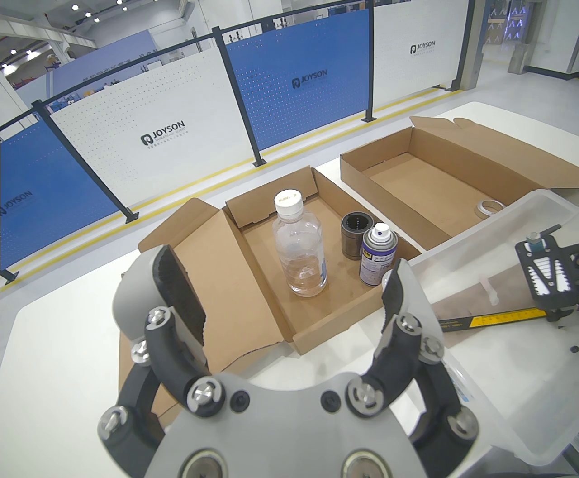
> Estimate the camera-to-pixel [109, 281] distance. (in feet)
1.6
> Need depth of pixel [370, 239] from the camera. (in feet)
0.9
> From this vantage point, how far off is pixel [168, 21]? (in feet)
6.9
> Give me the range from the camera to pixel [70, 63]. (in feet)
6.1
